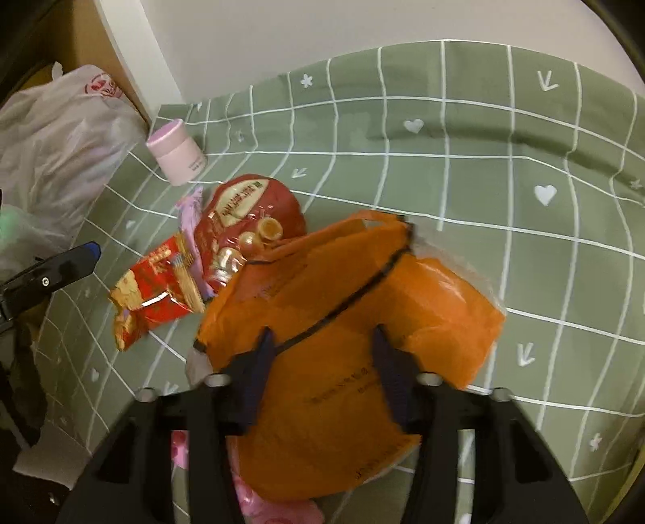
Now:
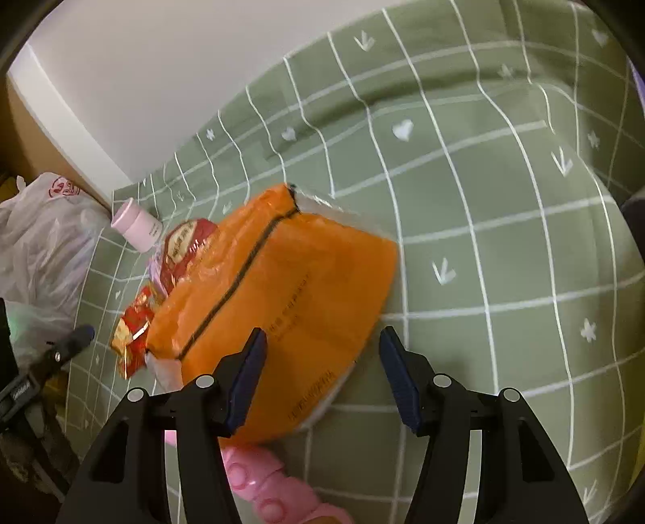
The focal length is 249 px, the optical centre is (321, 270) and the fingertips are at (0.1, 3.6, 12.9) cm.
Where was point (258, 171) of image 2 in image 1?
[353, 146]
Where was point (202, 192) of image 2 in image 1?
[270, 141]
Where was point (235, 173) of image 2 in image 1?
[320, 137]
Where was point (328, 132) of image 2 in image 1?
[458, 146]
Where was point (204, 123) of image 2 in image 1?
[304, 66]
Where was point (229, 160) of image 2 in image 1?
[319, 119]
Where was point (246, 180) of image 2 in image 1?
[333, 150]
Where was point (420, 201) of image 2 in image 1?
[533, 274]
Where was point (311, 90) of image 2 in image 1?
[462, 95]
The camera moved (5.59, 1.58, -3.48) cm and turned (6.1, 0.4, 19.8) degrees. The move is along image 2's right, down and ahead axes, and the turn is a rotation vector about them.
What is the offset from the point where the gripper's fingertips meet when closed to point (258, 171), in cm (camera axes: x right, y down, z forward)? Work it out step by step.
Match in image 1: (353, 146)
Lens distortion: too large to triangulate
Estimated depth ≈ 23.2 cm
Right of the camera ≈ -6.4 cm
Down from the camera ≈ -10.1 cm
Offset = (right, down, depth) − fingertips = (-6.4, -10.1, 23.2) − (0.1, 3.6, 12.9) = (-6.5, -13.7, 10.3) cm
Between the fingers? no
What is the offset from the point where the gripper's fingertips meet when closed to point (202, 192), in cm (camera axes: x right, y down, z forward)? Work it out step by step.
Match in image 1: (270, 141)
Lens distortion: too large to triangulate
Estimated depth ≈ 27.1 cm
Right of the camera ≈ -14.7 cm
Down from the camera ≈ -9.7 cm
Offset = (right, down, depth) − fingertips = (-14.7, -9.7, 27.1) − (0.1, 3.6, 12.9) = (-14.8, -13.3, 14.2) cm
Between the fingers? no
